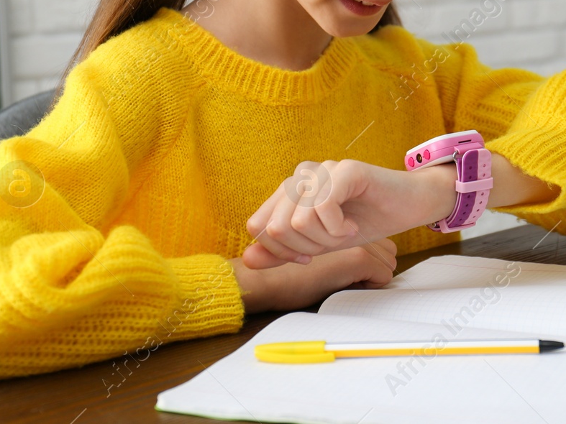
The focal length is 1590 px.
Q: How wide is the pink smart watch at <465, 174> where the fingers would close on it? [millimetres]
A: 47 millimetres
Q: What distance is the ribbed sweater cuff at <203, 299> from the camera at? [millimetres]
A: 788 millimetres
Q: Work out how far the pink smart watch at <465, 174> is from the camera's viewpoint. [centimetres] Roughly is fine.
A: 89 centimetres
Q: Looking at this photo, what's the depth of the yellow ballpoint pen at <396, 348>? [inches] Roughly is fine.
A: 29 inches
